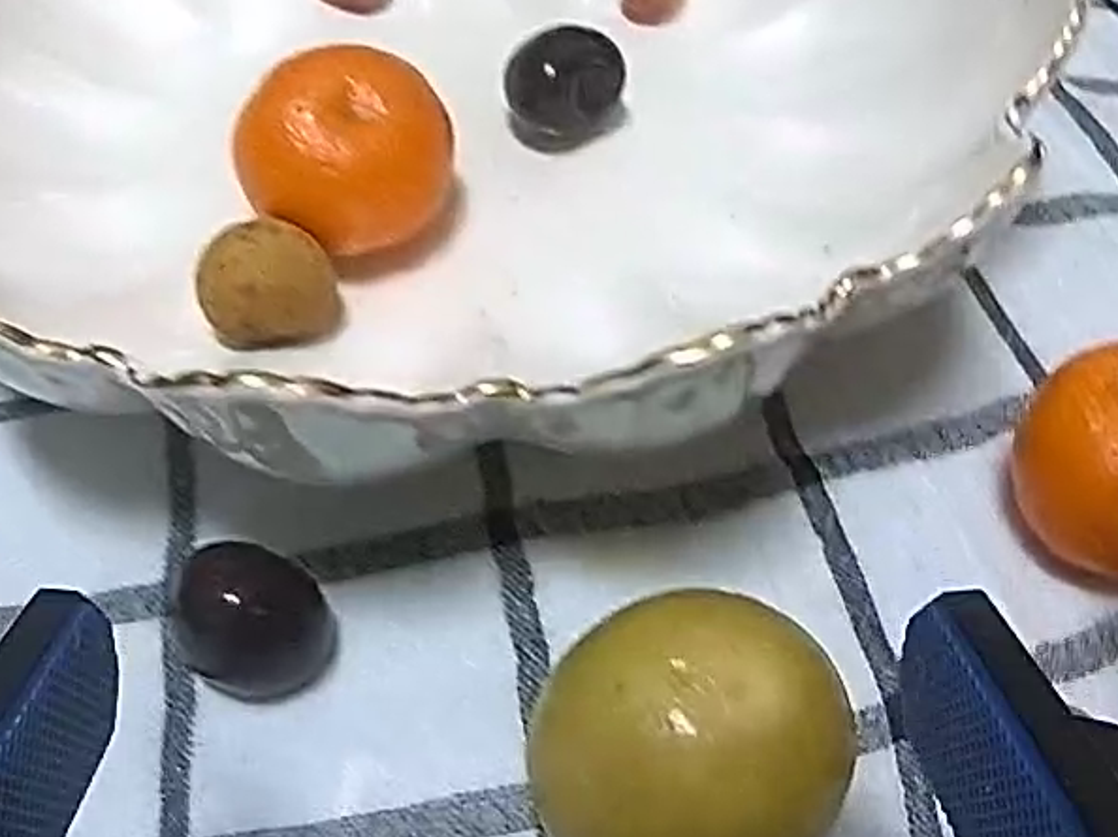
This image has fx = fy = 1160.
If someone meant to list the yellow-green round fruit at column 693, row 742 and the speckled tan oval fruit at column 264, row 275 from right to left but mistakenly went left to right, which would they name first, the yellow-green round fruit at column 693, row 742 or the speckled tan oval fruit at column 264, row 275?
the speckled tan oval fruit
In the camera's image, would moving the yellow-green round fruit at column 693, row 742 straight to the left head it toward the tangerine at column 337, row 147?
yes
